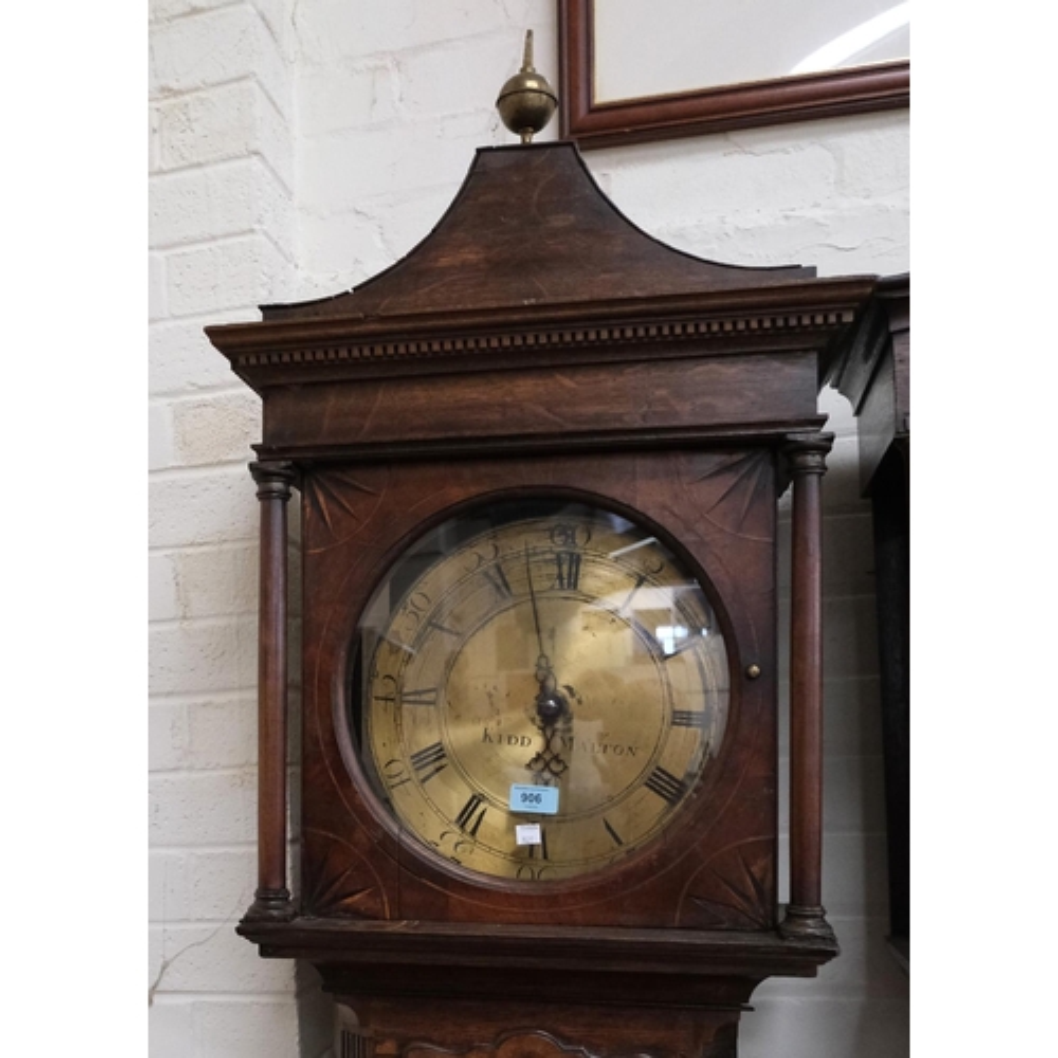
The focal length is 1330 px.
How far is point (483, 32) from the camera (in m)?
1.296
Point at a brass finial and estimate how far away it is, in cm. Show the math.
Pixel: (525, 98)
Opposite edges: (523, 142), (532, 30)
Size in the image = √((532 − 523)² + (142 − 30)²) = 112 px
True size ≈ 8.8 cm
Distance = focal length × true size ÷ size in the image = 1330 × 8.8 ÷ 112 = 104.5 cm
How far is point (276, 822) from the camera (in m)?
1.038
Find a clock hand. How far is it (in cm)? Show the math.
Pixel: (542, 663)
Opposite edges: (525, 544), (551, 722)
Size in the image = √((551 − 525)² + (722 − 544)²) = 180 px
True size ≈ 13.7 cm
Distance = focal length × true size ÷ size in the image = 1330 × 13.7 ÷ 180 = 101.2 cm
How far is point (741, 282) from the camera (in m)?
0.991
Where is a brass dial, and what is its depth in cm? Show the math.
Pixel: (538, 688)
Opposite edges: (436, 849), (644, 527)
Size in the image = √((644 − 436)² + (849 − 527)²) = 383 px
True size ≈ 29.4 cm
Distance = focal length × true size ÷ size in the image = 1330 × 29.4 ÷ 383 = 102.1 cm
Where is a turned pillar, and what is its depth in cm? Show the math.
Pixel: (271, 695)
Opposite edges: (271, 462), (271, 915)
Size in the image = 915 − 462 = 453 px
True size ≈ 35.7 cm
Distance = focal length × true size ÷ size in the image = 1330 × 35.7 ÷ 453 = 104.8 cm
